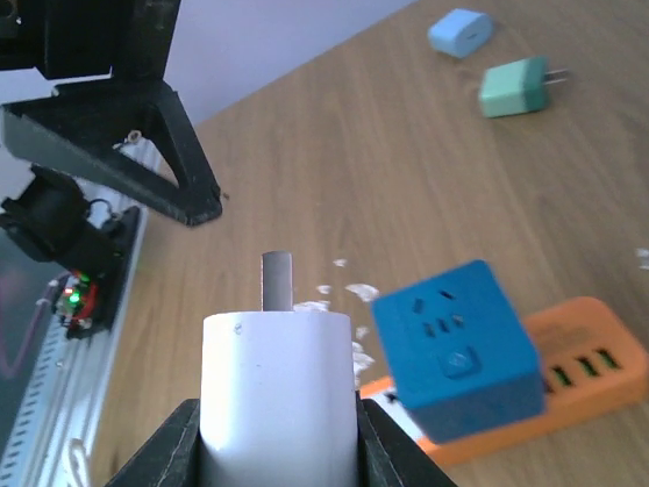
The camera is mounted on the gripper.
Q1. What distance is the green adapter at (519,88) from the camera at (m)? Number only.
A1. 0.356

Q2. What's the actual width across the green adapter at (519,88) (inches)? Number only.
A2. 1.8

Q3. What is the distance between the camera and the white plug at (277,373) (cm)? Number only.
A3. 7.3

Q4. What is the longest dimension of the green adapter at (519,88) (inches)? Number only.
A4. 2.9

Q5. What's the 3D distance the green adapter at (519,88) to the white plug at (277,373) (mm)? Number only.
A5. 376

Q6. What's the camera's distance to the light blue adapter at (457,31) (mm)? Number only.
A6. 442

